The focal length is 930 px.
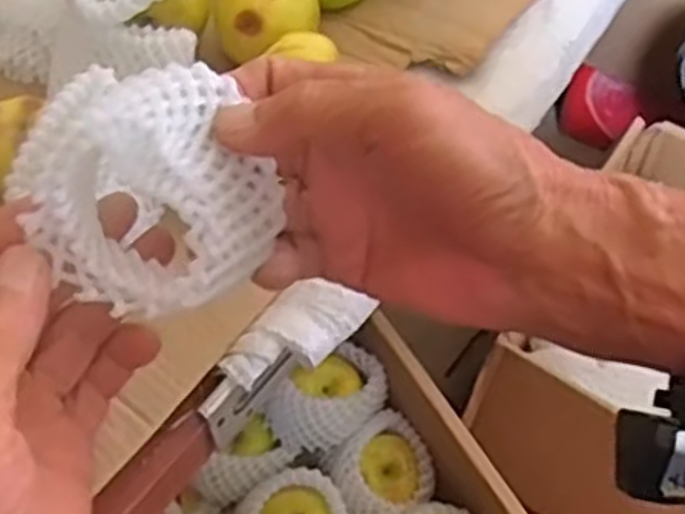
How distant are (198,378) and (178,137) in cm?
18.2

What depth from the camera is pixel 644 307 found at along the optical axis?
11.85 inches

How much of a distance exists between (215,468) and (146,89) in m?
0.41

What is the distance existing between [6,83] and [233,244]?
13.25 inches

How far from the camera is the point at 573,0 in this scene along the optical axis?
2.025 ft

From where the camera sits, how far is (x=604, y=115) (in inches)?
41.64

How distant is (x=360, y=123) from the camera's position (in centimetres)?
30.0

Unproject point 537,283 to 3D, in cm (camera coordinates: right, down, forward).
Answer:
(6.3, 0.8, 30.7)

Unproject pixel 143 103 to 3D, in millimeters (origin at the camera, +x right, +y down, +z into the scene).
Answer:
(-64, -49, 298)

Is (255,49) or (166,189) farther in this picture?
(255,49)

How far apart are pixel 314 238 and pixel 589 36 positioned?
1.108 feet

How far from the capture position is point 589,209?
0.30 meters

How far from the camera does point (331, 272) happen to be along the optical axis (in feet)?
1.20

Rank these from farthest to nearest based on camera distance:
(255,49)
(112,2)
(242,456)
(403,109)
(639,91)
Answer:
(639,91) → (242,456) → (255,49) → (112,2) → (403,109)

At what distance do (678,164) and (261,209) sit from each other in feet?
1.88

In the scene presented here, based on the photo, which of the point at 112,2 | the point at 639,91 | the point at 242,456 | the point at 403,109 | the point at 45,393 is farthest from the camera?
the point at 639,91

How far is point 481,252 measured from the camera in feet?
1.01

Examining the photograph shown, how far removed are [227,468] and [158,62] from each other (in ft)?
0.97

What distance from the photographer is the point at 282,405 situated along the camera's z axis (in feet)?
2.23

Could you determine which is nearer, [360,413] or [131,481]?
[131,481]

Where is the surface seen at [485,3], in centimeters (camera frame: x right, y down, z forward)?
(9.4, -16.7, 61.7)

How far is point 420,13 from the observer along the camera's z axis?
2.008 ft

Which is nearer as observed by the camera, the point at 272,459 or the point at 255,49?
the point at 255,49
